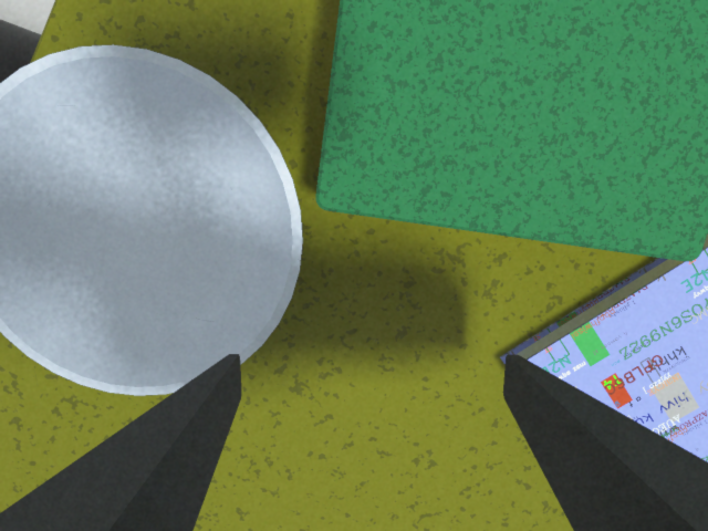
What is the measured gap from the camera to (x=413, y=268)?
0.174 meters

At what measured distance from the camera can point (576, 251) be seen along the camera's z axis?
0.173m

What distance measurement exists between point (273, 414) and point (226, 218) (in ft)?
0.253

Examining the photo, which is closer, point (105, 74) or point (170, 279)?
point (105, 74)

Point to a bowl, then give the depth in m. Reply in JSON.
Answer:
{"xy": [138, 220], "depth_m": 0.166}

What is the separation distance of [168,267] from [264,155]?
0.056 meters

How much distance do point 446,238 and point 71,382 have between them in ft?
0.492

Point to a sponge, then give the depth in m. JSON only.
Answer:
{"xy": [524, 120], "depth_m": 0.130}

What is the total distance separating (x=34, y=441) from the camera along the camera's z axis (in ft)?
0.624

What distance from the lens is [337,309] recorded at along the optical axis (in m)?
0.178

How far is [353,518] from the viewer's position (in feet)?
0.649

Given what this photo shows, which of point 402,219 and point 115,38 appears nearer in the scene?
point 402,219

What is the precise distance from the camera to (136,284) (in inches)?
6.75

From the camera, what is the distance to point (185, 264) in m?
0.170

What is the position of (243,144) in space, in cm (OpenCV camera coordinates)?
(-3.4, -3.8, 15.1)

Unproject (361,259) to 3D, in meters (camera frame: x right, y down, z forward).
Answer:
(0.003, -0.002, 0.174)

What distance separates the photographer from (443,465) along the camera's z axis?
19.2 centimetres

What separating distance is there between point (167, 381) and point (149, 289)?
34 millimetres
